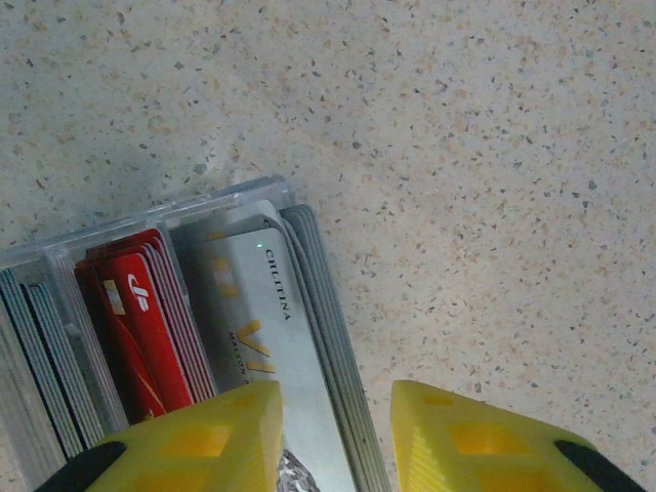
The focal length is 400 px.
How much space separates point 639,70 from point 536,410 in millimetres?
163

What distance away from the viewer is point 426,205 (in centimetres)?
17.1

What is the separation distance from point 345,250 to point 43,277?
0.341ft

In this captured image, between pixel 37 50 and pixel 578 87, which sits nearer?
pixel 37 50

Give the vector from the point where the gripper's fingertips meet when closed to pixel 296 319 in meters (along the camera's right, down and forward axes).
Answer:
(-0.009, -0.018, 0.003)

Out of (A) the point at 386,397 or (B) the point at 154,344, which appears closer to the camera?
(B) the point at 154,344

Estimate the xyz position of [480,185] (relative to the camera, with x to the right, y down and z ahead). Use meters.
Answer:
(0.065, -0.028, 0.173)

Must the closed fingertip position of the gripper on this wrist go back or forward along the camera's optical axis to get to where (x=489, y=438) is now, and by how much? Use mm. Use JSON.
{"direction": "back", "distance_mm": 22}

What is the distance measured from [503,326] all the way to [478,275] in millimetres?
28

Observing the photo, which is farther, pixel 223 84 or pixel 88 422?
pixel 223 84

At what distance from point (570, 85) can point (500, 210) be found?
63mm

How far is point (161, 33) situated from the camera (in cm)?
14.9

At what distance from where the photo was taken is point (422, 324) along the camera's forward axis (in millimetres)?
176

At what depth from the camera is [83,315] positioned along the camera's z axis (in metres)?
0.11

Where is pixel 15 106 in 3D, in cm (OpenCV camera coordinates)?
(-11.4, -5.2, 14.5)

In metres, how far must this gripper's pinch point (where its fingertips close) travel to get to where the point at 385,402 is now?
0.09

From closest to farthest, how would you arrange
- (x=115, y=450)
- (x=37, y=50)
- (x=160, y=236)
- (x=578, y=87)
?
1. (x=115, y=450)
2. (x=160, y=236)
3. (x=37, y=50)
4. (x=578, y=87)

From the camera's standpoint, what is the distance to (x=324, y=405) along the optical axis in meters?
0.10

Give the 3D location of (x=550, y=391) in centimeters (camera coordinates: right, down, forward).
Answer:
(10.5, 6.7, 18.9)

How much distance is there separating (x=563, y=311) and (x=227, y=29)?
18.9 centimetres

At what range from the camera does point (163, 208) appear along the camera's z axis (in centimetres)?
15.6

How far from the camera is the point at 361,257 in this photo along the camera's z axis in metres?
0.17

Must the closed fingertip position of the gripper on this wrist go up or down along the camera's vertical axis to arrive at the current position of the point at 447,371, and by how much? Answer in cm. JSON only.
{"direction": "down", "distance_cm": 2.0}

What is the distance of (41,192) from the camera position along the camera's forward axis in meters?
0.15

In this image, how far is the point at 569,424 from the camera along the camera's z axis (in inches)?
7.59

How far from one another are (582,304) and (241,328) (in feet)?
0.53

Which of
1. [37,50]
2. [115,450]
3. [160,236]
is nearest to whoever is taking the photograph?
[115,450]
